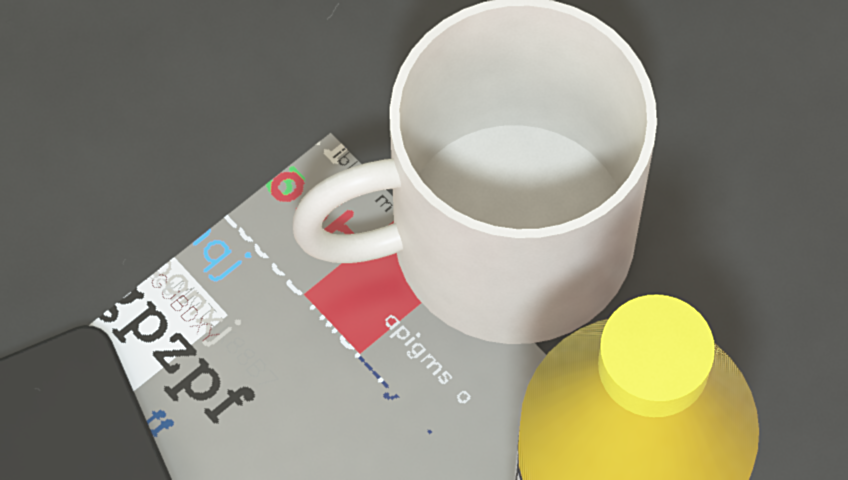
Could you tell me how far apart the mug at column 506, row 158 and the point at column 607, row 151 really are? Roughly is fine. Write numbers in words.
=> thirty-nine millimetres
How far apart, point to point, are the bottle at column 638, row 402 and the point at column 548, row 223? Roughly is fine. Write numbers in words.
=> two hundred fifty-one millimetres
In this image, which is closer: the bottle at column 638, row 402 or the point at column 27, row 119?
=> the bottle at column 638, row 402
